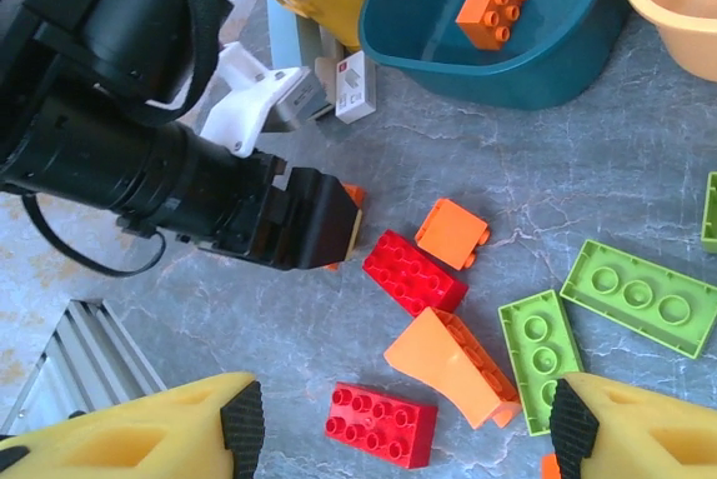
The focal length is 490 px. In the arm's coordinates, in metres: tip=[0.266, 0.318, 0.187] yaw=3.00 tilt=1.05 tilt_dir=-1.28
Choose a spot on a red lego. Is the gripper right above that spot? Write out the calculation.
Red lego: at (390, 428)
Spot straight below the gripper: (630, 423)
Offset right in the picture ≈ -0.120 m
Offset up in the picture ≈ 0.001 m
Picture right, in the arm's axes = (cos(yaw), sin(yaw)) = (cos(3.00), sin(3.00)) = (-0.990, 0.141)
Picture up, in the arm's axes = (-sin(yaw), cos(yaw)) = (-0.141, -0.990)
Move = offset right · picture right + offset up · picture up = -0.120 · (-0.990, 0.141) + 0.001 · (-0.141, -0.990) = (0.119, -0.018) m
Target = tip + move = (0.266, 0.318) + (0.119, -0.018) = (0.385, 0.300) m
Distance to move = √(0.119² + (-0.018)²) = 0.120 m
Lined up (within 0.02 m)? 0.120 ≥ 0.02, so no
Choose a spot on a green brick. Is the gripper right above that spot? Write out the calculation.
Green brick: at (658, 303)
Spot straight below the gripper: (630, 423)
Offset right in the picture ≈ 0.024 m
Offset up in the picture ≈ 0.049 m
Picture right, in the arm's axes = (cos(yaw), sin(yaw)) = (cos(3.00), sin(3.00)) = (-0.990, 0.141)
Picture up, in the arm's axes = (-sin(yaw), cos(yaw)) = (-0.141, -0.990)
Move = offset right · picture right + offset up · picture up = 0.024 · (-0.990, 0.141) + 0.049 · (-0.141, -0.990) = (-0.031, -0.045) m
Target = tip + move = (0.266, 0.318) + (-0.031, -0.045) = (0.235, 0.273) m
Distance to move = √((-0.031)² + (-0.045)²) = 0.055 m
Lined up (within 0.02 m)? 0.055 ≥ 0.02, so no
